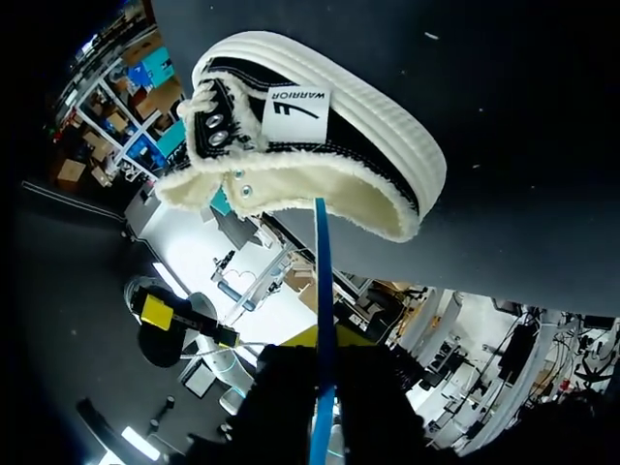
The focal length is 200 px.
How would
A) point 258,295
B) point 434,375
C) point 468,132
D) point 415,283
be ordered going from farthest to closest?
1. point 434,375
2. point 258,295
3. point 415,283
4. point 468,132

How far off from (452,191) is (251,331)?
11.640 ft

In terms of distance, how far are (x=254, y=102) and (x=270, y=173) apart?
6.7 centimetres

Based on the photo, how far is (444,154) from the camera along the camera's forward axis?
100 mm

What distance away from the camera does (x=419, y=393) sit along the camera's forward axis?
2774mm

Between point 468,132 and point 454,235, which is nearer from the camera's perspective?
point 468,132

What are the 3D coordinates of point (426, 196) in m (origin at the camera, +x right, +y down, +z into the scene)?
(0.060, -0.030, 0.105)

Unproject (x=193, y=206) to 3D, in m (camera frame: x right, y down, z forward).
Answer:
(-0.108, -0.034, 0.141)

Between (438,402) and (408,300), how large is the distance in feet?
8.819

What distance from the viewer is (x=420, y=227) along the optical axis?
180 millimetres

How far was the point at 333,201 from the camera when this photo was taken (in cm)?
15.2

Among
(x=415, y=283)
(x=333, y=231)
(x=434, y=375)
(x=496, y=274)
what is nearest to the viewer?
(x=496, y=274)

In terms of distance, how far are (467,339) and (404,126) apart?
11.891ft

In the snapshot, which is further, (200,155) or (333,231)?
(333,231)

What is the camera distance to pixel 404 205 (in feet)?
0.331

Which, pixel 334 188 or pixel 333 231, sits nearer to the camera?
pixel 334 188

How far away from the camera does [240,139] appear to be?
0.288ft

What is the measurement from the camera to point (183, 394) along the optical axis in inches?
83.46

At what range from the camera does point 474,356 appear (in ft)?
8.892

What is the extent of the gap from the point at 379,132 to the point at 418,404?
4482 millimetres

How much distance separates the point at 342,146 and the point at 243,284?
3.180 m

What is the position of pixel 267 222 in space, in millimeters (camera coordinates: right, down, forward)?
(-409, -185, 1452)

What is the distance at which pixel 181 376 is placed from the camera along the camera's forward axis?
3.497ft
